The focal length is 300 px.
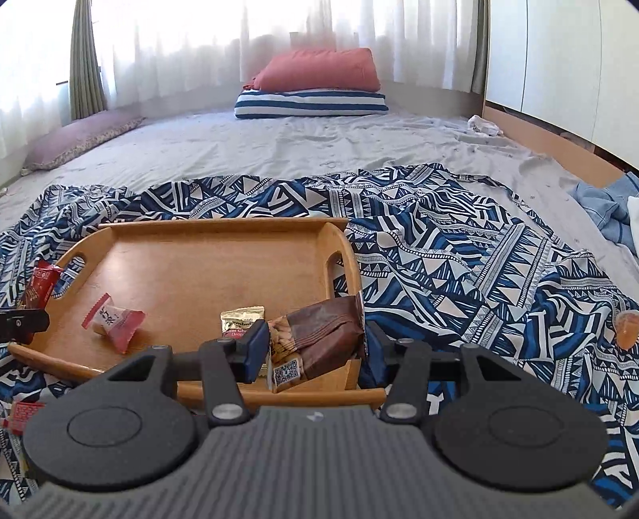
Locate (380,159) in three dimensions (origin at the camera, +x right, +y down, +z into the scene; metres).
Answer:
(0.142, -0.212, 0.627)

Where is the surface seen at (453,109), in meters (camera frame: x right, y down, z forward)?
(0.770, -0.813, 1.399)

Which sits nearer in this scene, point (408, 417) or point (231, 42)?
point (408, 417)

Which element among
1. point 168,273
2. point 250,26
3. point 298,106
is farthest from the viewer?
point 250,26

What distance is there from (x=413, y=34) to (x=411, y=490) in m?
1.73

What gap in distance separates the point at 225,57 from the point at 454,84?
4.060 ft

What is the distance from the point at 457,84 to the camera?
1.31 m

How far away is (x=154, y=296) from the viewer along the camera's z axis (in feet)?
0.94

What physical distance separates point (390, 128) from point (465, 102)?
0.85 metres

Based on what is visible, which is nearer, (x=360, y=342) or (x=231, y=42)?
(x=360, y=342)

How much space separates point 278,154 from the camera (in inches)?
26.85

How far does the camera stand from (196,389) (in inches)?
6.87

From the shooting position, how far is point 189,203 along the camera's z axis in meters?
0.46

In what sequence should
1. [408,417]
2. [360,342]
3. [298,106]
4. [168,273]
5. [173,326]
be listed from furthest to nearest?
[298,106], [168,273], [173,326], [360,342], [408,417]

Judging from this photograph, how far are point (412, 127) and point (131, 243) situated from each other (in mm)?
961

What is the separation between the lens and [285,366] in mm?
132

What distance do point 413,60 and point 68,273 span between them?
1.66 metres

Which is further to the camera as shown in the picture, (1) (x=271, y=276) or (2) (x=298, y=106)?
(2) (x=298, y=106)

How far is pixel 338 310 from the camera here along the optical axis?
0.15 meters

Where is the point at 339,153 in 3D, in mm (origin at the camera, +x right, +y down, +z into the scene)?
(56, -242, 687)

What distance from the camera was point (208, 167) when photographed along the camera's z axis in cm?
62.8

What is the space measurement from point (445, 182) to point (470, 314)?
36.6 cm

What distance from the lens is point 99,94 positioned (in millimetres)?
1204
